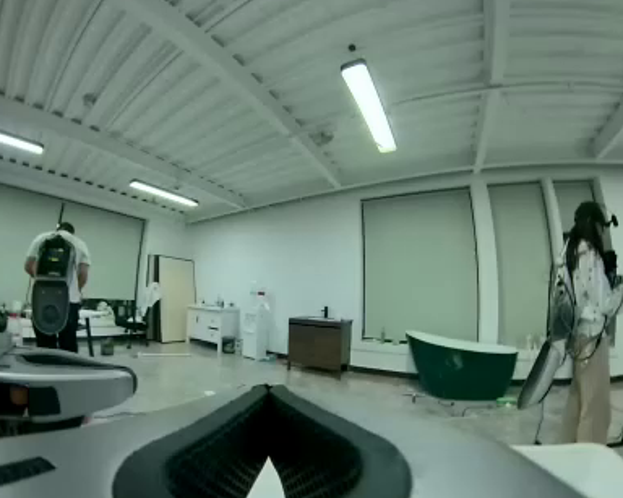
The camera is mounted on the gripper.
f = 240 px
whats closer to the camera the surface at (112, 114) or the surface at (193, 140)
Tell me briefly.
Answer:
It's the surface at (112, 114).
Of the two, the surface at (466, 205) and the surface at (471, 120), which one is farther back? Tell me briefly.
Answer:
The surface at (466, 205), by depth.
I need to know: is the surface at (393, 109) nearer the camera than the surface at (325, 145) is?
Answer:
yes
